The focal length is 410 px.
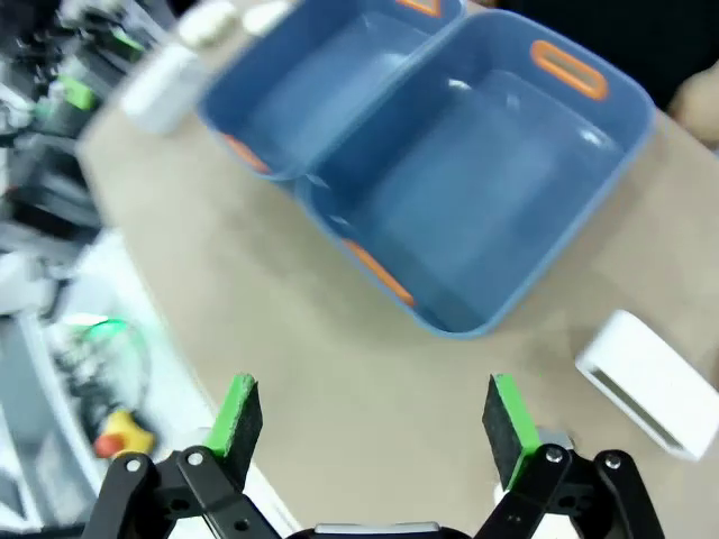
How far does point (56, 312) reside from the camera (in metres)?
0.642

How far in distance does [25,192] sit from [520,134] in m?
2.281

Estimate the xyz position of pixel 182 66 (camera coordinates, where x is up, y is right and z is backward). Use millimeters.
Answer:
(335, -283, -545)

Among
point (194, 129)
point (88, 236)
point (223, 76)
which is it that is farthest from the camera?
point (88, 236)

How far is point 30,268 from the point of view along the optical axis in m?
0.572

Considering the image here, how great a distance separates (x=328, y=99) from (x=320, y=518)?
1.580 ft

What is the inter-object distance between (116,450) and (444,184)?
0.651 metres

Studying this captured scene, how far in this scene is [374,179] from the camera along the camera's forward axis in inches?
16.38

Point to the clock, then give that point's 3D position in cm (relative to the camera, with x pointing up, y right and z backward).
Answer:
(652, 383), at (-7.5, 20.7, -23.0)

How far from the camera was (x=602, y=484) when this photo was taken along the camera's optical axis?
80 millimetres

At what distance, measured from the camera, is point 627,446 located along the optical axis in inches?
11.01

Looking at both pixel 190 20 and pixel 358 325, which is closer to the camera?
pixel 358 325

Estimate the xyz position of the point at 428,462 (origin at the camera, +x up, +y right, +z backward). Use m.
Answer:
(-0.169, 0.062, -0.343)

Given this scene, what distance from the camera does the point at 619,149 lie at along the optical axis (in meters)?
0.337

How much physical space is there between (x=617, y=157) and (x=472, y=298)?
8.21 inches

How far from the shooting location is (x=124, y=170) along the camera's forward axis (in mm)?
619

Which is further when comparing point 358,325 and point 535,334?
point 358,325

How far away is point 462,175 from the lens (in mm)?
393
